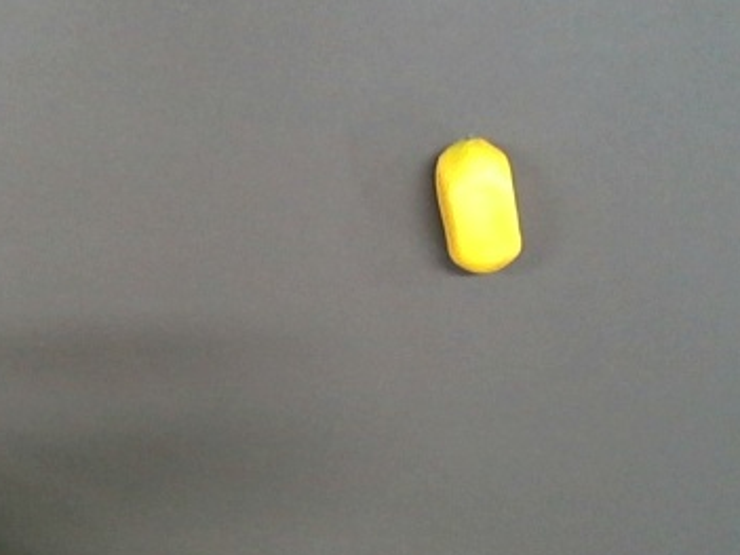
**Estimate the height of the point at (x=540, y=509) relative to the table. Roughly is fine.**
Its height is 0 cm.

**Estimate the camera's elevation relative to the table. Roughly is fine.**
It's 53 cm up.

